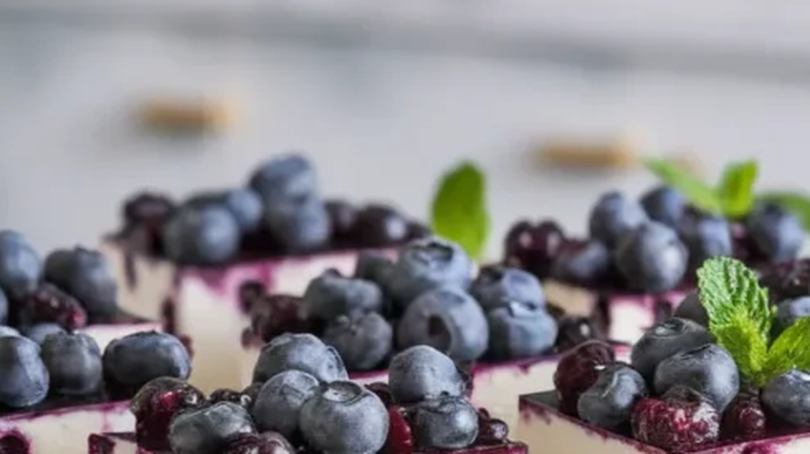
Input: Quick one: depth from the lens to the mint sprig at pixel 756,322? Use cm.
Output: 71.2
